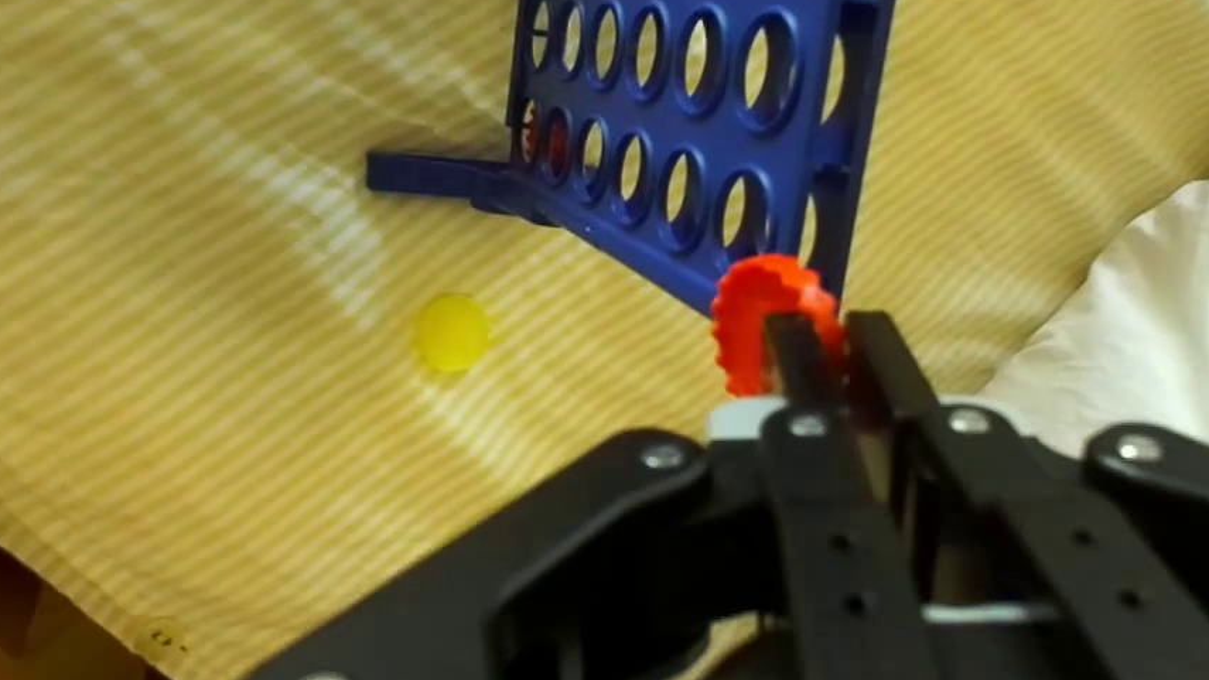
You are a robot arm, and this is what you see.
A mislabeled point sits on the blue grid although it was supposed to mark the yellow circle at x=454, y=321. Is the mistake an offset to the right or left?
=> right
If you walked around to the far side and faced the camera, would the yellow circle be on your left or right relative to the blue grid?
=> right
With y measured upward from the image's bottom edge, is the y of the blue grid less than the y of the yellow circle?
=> no
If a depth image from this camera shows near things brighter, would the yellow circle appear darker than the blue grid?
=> yes
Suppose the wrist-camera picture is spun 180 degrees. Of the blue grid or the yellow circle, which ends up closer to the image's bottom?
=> the blue grid
